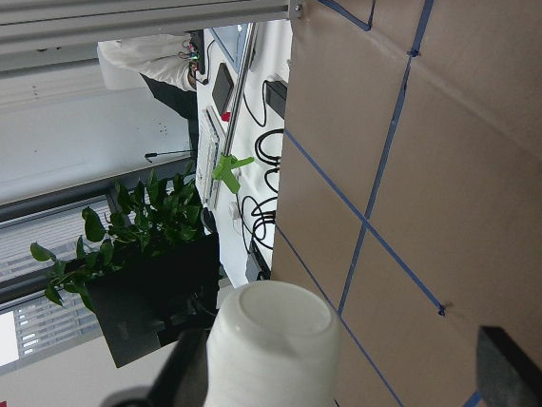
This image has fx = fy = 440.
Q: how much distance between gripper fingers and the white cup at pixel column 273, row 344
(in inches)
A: 1.3
